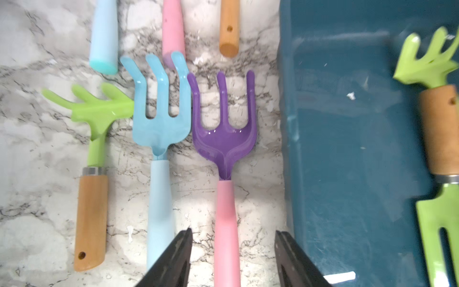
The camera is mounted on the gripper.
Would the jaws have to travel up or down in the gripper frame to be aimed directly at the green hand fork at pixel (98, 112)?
Up.
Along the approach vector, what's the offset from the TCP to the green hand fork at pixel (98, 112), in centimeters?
Approximately 11.1 centimeters.
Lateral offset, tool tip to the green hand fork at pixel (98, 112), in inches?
5.8 inches left.
